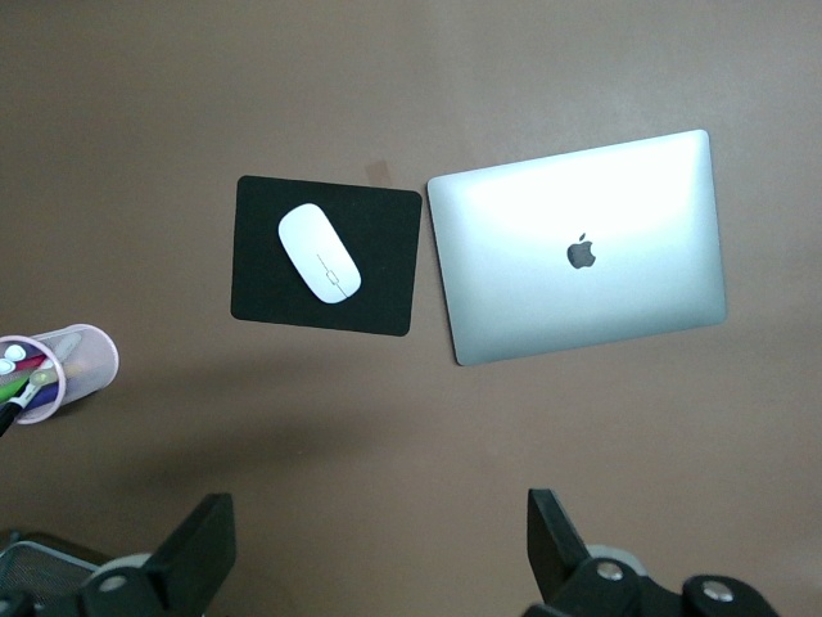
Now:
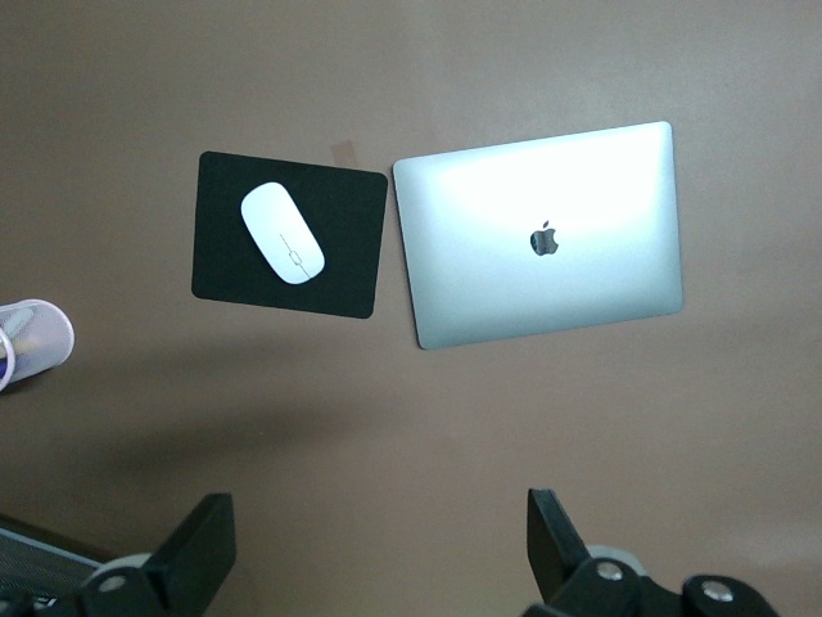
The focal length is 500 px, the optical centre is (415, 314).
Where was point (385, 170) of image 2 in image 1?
[420, 188]
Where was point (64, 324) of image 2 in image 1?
[109, 347]
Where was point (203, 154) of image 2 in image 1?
[241, 179]
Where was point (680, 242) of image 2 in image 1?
[720, 251]
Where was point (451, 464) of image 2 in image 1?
[491, 481]
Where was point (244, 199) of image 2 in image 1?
[281, 221]
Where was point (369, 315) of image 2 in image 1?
[406, 333]
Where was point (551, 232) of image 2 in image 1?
[588, 244]
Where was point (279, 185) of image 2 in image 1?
[315, 206]
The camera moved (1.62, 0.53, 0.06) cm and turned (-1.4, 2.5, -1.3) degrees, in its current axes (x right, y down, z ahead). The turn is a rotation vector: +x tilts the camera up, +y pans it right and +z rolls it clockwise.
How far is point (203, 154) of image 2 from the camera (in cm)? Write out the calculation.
In image 1: (241, 179)
Lens distortion: small
Without the rotation = (241, 179) rotated by (1.4, -2.5, 1.3) degrees = (218, 159)
Shift in x = 218 - 203 = 15 px
Pixels from centre = 218 - 415 = -197 px
Depth = (focal length * move right - pixels from centre * move ahead) / shift = (500 * 1.62 - (-197) * 0.06) / 15 = (810 - (-11.82)) / 15 = 821.82 / 15 = 54.8 cm
